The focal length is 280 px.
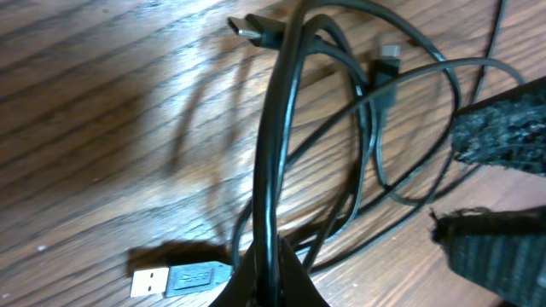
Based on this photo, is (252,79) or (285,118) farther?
(252,79)

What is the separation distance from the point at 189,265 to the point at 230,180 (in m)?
0.040

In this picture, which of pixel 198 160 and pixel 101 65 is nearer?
pixel 101 65

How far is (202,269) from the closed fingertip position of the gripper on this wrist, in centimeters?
4.3

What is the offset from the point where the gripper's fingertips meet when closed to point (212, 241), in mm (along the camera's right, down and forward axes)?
(-27, 6, 30)

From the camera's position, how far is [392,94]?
0.471 ft

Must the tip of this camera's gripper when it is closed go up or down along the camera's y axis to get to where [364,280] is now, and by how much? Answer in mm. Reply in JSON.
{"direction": "down", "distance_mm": 56}

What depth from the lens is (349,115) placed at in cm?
14.1

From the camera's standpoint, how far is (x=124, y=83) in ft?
0.298

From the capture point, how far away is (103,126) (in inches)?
3.62

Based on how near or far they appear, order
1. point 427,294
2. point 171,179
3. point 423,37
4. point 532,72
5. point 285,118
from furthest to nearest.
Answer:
1. point 427,294
2. point 532,72
3. point 423,37
4. point 171,179
5. point 285,118

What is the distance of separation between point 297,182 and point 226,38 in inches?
2.89

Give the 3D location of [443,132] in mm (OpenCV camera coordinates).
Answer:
(114, -14, 185)

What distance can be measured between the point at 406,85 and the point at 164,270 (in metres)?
0.152

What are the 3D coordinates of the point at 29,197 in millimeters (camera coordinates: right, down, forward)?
(-79, 14, 88)

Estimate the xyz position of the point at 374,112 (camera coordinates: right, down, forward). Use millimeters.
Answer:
(52, -22, 143)

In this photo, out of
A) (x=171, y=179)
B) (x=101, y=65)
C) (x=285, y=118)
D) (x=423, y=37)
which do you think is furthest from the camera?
(x=423, y=37)

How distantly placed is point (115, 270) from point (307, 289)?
0.087 m

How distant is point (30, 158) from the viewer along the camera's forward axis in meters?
0.085

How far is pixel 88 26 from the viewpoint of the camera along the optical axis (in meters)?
0.082

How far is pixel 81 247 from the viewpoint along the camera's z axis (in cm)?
10.0

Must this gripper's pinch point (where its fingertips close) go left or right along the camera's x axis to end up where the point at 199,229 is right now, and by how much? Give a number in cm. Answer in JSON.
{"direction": "left", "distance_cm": 3.2}

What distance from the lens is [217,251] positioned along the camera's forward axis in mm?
129

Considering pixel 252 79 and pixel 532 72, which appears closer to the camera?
pixel 252 79

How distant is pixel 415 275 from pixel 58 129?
25.8 centimetres

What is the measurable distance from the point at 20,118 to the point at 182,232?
6.7 cm

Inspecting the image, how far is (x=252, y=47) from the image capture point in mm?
107
